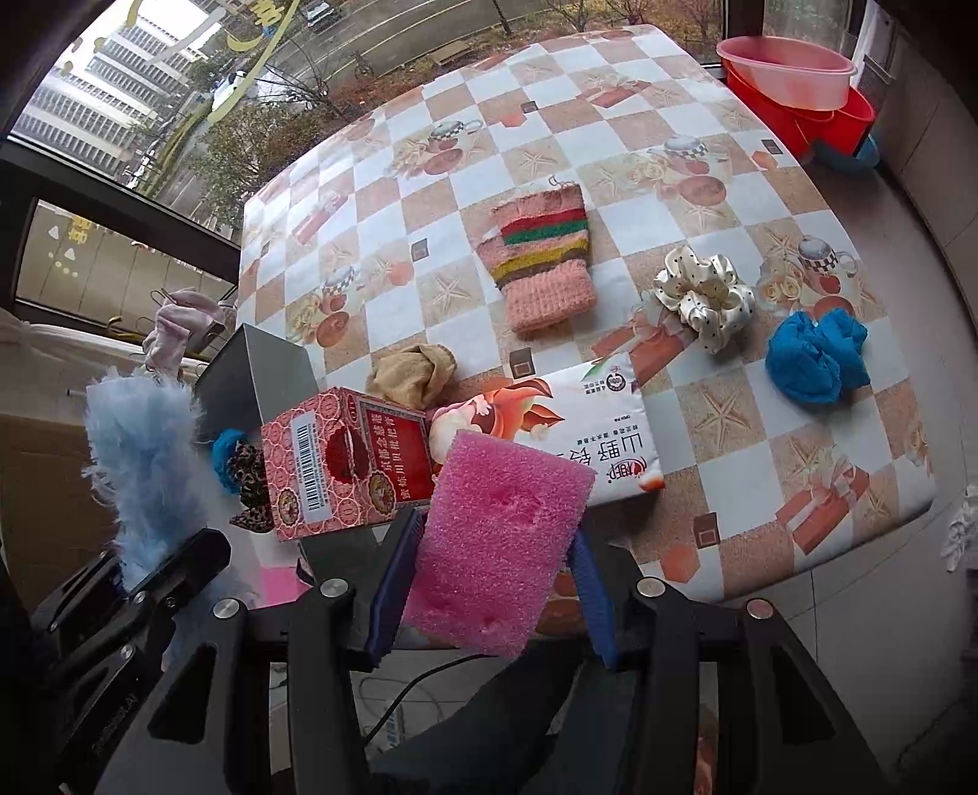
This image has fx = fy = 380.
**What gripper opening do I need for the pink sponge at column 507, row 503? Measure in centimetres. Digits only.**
4.1

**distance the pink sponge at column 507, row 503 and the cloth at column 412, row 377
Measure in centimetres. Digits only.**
20.8

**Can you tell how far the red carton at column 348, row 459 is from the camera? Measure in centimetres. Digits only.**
18.7

